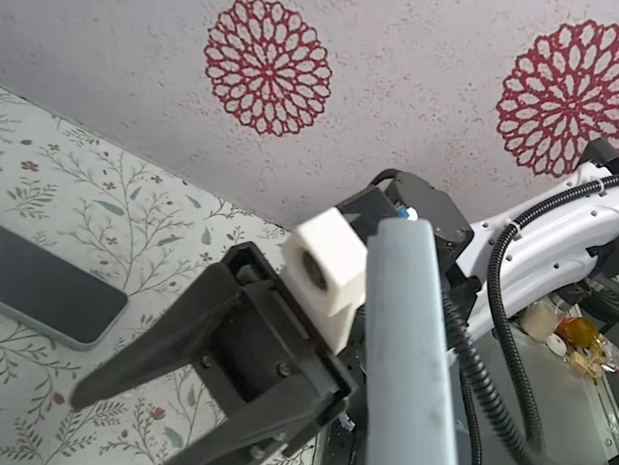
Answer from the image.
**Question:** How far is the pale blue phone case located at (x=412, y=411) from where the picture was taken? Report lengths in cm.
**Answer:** 6.2 centimeters

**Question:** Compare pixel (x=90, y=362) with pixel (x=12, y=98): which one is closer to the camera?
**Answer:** pixel (x=90, y=362)

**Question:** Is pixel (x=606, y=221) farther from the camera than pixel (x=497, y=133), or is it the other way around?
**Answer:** pixel (x=497, y=133)

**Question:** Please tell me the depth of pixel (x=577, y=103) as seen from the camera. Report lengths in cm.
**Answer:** 63.1 centimeters

